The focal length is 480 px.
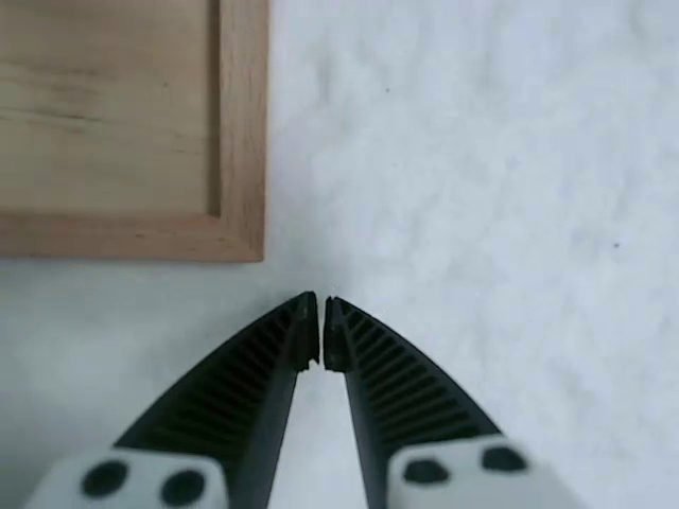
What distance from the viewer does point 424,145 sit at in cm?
11.6

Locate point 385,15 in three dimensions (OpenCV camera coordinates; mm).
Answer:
(8, -55, 110)

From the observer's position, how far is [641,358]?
0.435ft

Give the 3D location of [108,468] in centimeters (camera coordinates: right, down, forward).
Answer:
(-3.6, 3.1, 7.1)

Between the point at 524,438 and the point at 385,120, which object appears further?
the point at 524,438

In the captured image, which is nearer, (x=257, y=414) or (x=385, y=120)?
(x=257, y=414)

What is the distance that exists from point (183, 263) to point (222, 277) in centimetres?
1.0

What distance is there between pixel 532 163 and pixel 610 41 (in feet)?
0.109

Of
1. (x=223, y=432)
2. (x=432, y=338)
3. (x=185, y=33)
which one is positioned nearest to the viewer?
(x=223, y=432)

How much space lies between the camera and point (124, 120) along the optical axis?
0.109 m

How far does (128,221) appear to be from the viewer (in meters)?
0.112

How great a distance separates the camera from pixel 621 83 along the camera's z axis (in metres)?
0.116

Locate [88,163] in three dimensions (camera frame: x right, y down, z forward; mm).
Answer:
(-61, -21, 110)

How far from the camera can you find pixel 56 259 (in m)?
0.116

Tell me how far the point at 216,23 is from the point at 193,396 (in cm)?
7.9

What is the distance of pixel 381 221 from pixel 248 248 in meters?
0.033

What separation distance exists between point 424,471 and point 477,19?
9.7 centimetres

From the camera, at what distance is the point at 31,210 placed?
4.39 inches

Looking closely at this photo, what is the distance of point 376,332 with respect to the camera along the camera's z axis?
10.8 centimetres

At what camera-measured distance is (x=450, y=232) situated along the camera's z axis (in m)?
0.122

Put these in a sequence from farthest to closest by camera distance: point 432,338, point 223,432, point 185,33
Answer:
1. point 432,338
2. point 185,33
3. point 223,432

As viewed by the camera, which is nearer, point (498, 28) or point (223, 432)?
point (223, 432)
